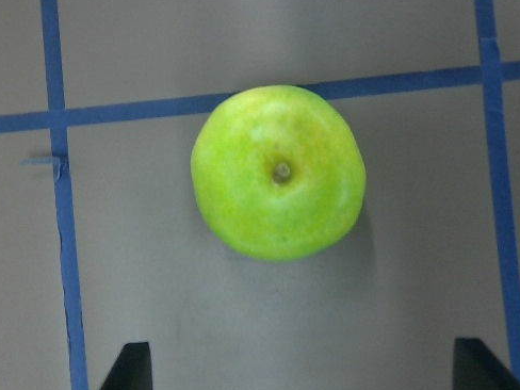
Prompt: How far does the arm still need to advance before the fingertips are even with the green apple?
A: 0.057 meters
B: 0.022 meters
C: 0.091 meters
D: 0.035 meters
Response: A

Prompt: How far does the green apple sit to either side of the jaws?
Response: Left by 0.004 meters.

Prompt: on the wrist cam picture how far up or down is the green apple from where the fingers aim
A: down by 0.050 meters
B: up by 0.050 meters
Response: B

